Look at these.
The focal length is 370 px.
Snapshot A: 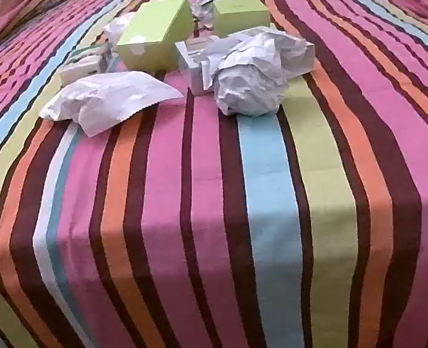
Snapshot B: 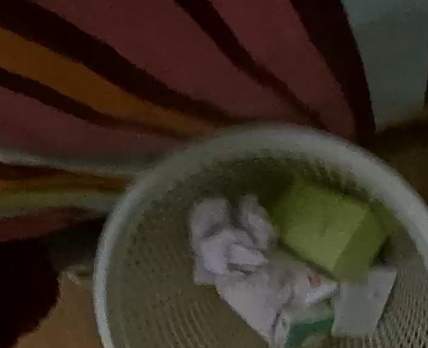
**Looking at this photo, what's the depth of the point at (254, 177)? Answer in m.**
Maybe 0.290 meters.

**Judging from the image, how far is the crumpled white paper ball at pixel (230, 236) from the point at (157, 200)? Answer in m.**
Close to 0.062 meters.

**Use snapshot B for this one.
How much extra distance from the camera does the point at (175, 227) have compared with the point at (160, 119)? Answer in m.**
Close to 0.131 meters.

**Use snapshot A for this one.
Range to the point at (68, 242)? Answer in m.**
Its depth is about 0.239 meters.

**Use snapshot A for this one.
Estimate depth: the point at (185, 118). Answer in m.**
The camera is 0.307 meters from the point at (185, 118).

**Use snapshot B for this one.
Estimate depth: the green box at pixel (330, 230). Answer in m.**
It's 0.273 meters away.

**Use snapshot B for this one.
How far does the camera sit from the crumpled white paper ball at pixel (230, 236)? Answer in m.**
Depth: 0.276 meters.

